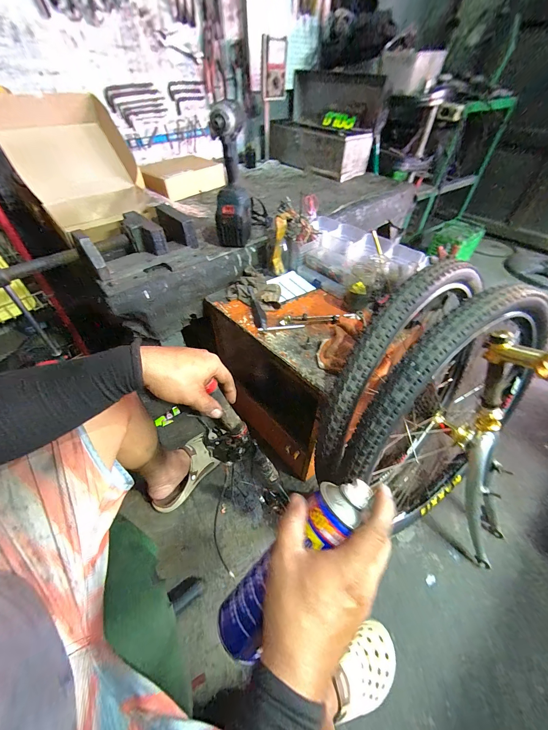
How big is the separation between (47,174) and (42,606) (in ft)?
3.707

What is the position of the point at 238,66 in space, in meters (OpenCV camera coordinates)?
(-0.137, -1.158, 1.069)

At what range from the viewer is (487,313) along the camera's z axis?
44.0 cm

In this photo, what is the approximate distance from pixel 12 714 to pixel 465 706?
2.776 ft

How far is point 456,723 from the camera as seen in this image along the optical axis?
22.50 inches

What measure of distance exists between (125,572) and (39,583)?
0.603 feet

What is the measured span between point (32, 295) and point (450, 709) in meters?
1.484

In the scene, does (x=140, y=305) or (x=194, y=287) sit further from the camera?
(x=194, y=287)

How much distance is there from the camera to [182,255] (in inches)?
27.37

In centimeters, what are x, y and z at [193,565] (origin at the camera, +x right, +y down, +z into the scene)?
(-21.5, 53.5, 73.7)

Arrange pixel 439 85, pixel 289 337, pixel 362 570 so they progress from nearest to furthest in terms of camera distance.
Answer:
pixel 362 570
pixel 289 337
pixel 439 85

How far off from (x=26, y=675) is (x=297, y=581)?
0.249 m

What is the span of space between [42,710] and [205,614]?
20.97 inches

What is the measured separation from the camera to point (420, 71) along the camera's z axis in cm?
105.1

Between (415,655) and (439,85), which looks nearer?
(415,655)

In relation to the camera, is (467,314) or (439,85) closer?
(467,314)

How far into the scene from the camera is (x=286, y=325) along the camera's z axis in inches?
25.79

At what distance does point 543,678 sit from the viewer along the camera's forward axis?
0.615 m

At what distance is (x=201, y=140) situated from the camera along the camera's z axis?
3.817 feet

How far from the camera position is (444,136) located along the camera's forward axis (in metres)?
1.479

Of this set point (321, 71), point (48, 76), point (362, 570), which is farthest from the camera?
point (321, 71)

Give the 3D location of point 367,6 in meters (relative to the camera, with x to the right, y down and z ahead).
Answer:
(0.376, -1.447, 1.115)

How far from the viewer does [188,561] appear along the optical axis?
0.744 meters
